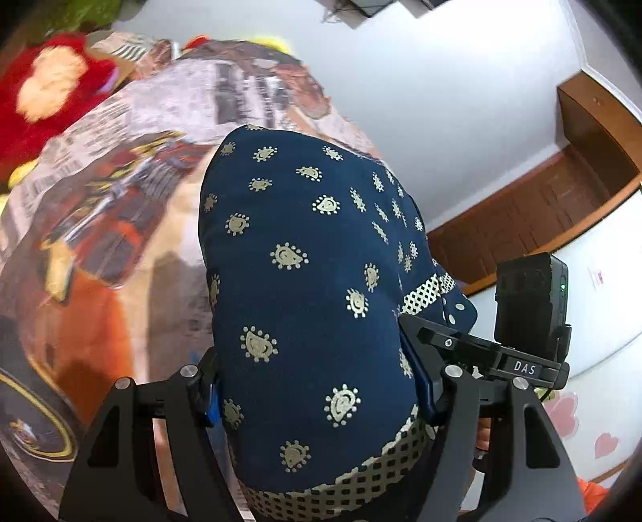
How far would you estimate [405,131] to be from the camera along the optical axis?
1.513 m

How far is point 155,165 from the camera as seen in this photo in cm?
24.2

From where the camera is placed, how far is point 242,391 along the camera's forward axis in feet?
0.238

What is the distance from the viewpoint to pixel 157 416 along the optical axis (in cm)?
6.0

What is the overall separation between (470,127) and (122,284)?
6.842 feet

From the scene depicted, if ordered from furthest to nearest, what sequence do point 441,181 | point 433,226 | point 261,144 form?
point 433,226 → point 441,181 → point 261,144

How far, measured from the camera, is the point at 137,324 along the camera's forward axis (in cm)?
18.5

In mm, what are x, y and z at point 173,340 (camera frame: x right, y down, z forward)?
(-151, 83, 208)

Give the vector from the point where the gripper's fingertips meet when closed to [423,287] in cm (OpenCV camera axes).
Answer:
(7.3, -1.5, 3.5)

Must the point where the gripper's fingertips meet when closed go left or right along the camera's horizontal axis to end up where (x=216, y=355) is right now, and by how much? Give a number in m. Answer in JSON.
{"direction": "left", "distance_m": 0.041}

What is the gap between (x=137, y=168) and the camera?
0.211m

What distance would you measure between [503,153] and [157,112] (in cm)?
240.3

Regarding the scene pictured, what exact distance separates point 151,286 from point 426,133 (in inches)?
73.23

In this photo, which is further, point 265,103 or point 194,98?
point 265,103

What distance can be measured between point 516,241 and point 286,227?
2364 mm

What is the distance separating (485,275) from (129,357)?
7.561ft

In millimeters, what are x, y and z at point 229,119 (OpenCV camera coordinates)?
(-176, -265, 393)

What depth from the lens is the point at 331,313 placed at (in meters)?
0.081

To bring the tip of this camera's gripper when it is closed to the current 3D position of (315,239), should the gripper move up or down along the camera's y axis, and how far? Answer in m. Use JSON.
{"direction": "up", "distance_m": 0.042}

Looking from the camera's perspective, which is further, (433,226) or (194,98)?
(433,226)

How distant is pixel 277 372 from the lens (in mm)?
72

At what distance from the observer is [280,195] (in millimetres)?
102

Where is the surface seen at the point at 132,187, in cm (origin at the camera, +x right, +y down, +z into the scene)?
(-20.3, -7.7, 19.9)

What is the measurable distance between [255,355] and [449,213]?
264.6 cm

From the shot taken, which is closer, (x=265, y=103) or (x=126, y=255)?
(x=126, y=255)

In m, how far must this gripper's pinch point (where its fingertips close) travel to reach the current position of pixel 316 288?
0.052

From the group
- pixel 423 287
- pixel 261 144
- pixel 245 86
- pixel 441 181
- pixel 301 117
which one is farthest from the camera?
pixel 441 181
